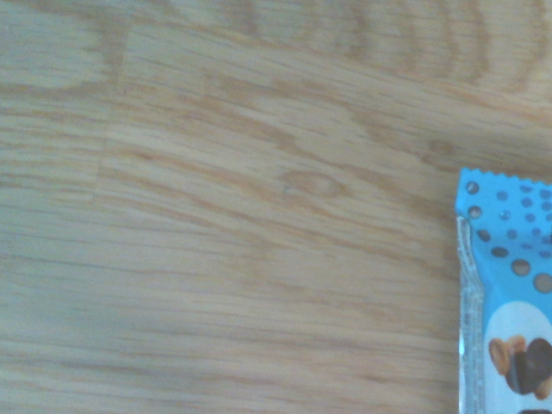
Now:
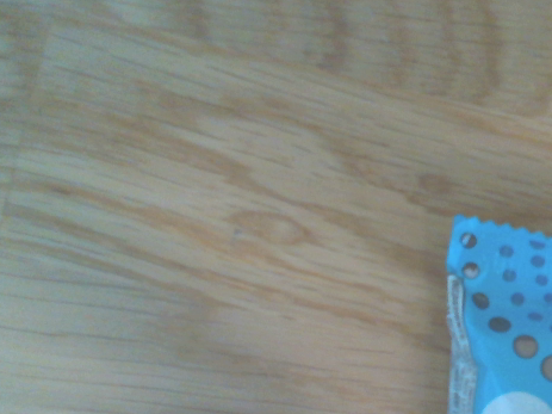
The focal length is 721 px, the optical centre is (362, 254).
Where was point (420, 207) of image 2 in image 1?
[431, 165]
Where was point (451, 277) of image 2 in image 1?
[459, 217]
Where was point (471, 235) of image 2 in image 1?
[474, 183]
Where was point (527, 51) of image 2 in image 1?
[510, 43]
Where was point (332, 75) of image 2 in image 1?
[359, 62]
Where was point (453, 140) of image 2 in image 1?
[456, 112]
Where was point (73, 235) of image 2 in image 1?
[154, 193]
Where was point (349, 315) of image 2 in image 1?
[378, 253]
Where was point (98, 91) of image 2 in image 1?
[172, 77]
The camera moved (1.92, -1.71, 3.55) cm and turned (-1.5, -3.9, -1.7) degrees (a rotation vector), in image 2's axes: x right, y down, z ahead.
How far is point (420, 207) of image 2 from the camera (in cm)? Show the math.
Match in image 1: (431, 165)
Lens distortion: small
Corrected for the turn = (431, 165) rotated by (1.5, 3.9, 1.7) degrees = (484, 148)
Shift in x = 484 - 420 = 64 px
Pixels from centre = 484 - 362 = 122 px
Depth = (focal length * move right - pixels from centre * move ahead) / shift = (721 * 1.92 - 122 * 3.55) / 64 = (1384.32 - 433.1) / 64 = 951.22 / 64 = 14.9 cm
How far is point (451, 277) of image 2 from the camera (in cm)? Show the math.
Match in image 1: (459, 217)
Lens distortion: small
Corrected for the turn = (459, 217) rotated by (1.5, 3.9, 1.7) degrees = (511, 201)
Shift in y = 201 - 277 = -76 px
Pixels from centre = 201 - 254 = -53 px
Depth = (focal length * move down - pixels from centre * move ahead) / shift = (721 * (-1.71) - (-53) * 3.55) / (-76) = (-1232.91 - (-188.15)) / (-76) = -1044.76 / (-76) = 13.7 cm
